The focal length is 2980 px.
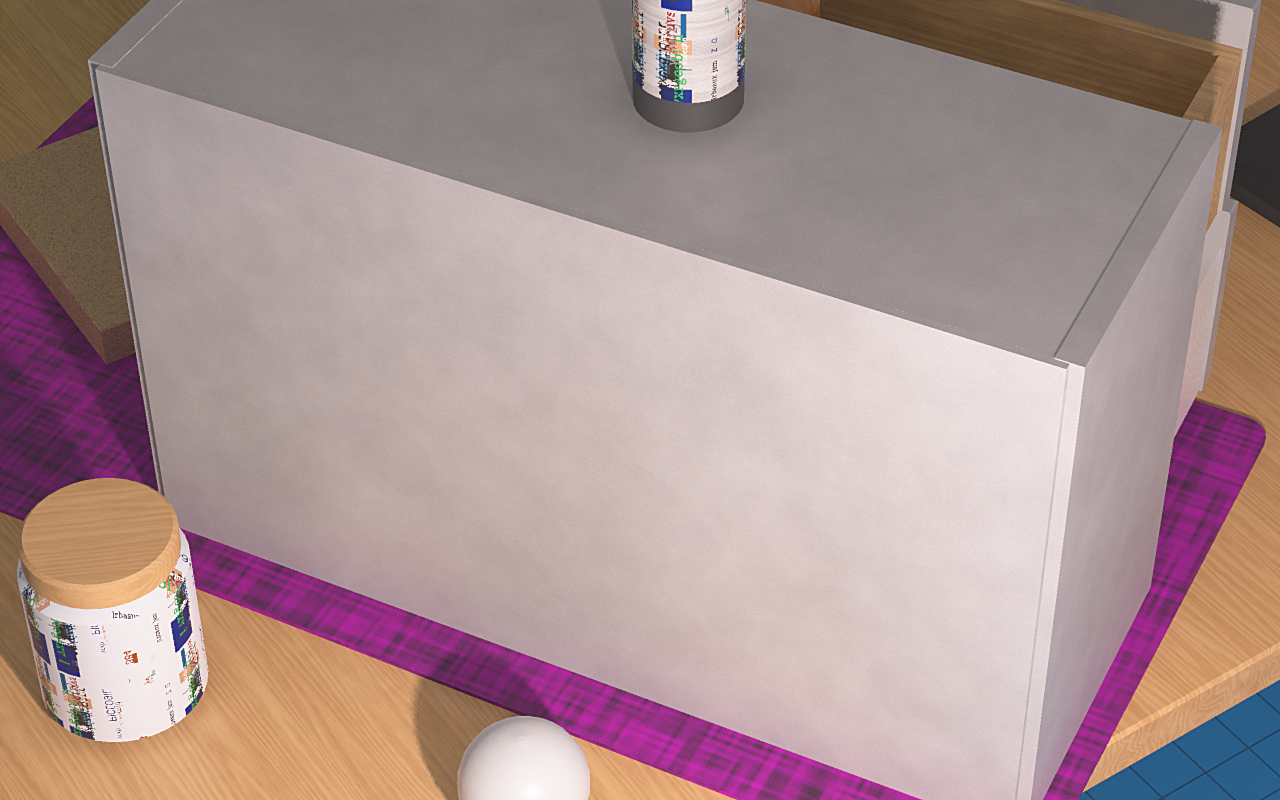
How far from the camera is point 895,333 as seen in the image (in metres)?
1.129

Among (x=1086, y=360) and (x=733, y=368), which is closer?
(x=1086, y=360)

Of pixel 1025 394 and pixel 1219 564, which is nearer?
pixel 1025 394

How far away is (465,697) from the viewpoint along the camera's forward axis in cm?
134.5

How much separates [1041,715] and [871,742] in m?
0.088

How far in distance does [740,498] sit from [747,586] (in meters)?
0.051

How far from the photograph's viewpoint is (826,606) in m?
1.245

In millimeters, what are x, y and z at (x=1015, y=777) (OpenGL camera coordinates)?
(158, -159, -1258)

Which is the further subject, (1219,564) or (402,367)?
(1219,564)

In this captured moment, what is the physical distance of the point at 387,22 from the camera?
1265 millimetres

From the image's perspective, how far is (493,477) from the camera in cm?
129.1

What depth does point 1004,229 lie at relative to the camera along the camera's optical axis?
116.0 centimetres

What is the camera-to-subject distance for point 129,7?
1741 millimetres

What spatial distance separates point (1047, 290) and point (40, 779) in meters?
0.500

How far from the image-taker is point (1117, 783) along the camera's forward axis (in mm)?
2124

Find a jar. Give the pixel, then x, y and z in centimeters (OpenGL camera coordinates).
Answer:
(111,610), at (-22.5, -9.0, -126.9)

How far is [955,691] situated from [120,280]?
0.518 m

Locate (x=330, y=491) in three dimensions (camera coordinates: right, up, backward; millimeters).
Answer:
(-140, -41, -1350)
